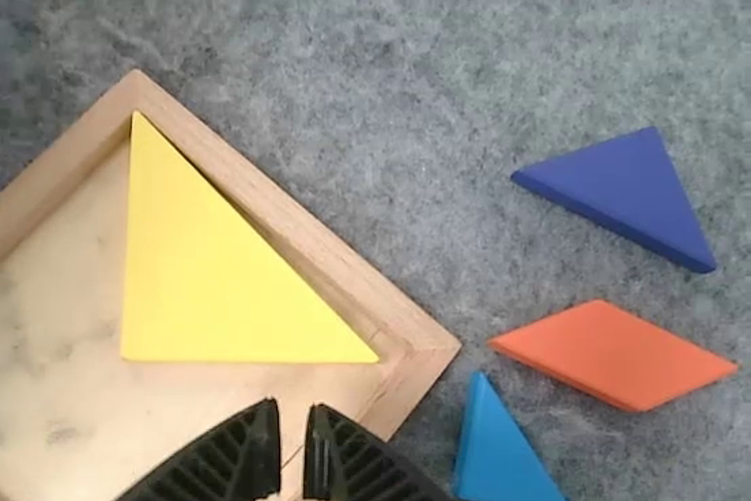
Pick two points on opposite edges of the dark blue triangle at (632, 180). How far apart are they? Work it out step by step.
True size ≈ 3.4 cm
Edge pixels: (609, 229), (657, 131)
Size in pixels = √((657 - 609)² + (229 - 131)²) = 109 px
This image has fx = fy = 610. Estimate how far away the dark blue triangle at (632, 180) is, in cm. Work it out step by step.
Depth = focal length × true size / size in pixels = 610 × 3.4 / 109 = 19.0 cm
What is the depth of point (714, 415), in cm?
18.5
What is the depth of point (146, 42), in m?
0.184
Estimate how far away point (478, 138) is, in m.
0.192
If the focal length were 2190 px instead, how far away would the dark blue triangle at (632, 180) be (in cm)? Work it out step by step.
Depth = focal length × true size / size in pixels = 2190 × 3.4 / 109 = 68.3 cm
